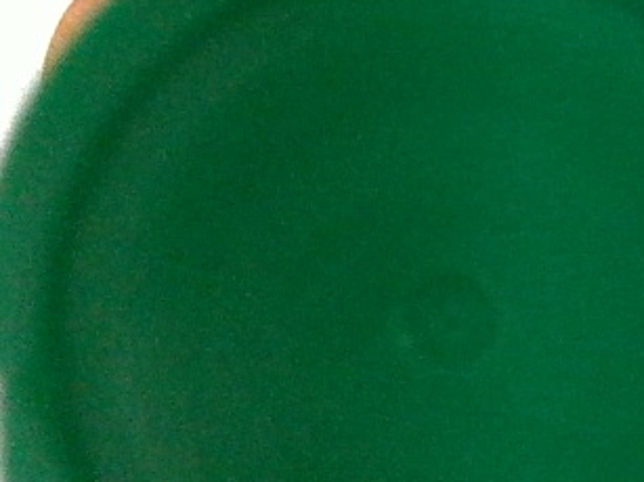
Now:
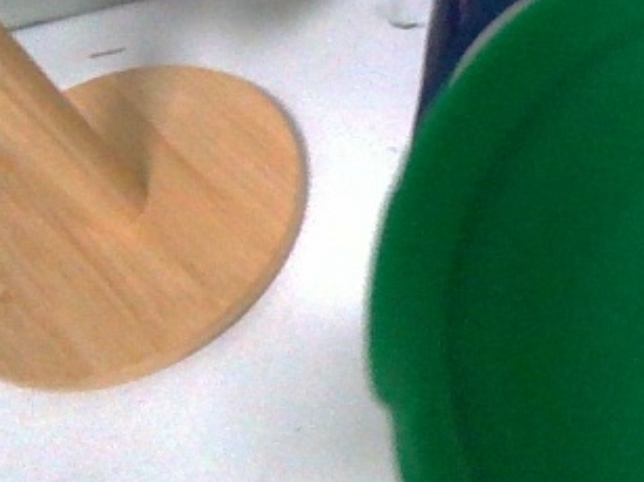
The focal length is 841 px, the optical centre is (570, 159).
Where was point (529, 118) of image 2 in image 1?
moved
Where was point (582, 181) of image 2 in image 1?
moved
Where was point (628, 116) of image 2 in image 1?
moved
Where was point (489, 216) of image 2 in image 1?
moved
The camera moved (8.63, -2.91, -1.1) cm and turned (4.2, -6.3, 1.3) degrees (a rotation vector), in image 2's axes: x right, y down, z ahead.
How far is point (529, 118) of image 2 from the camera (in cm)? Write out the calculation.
Same point in image 1: it moved, so can't triangulate
Depth ~ 6.1 cm
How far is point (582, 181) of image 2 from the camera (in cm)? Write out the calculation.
Same point in image 1: it moved, so can't triangulate
Depth ~ 6.2 cm
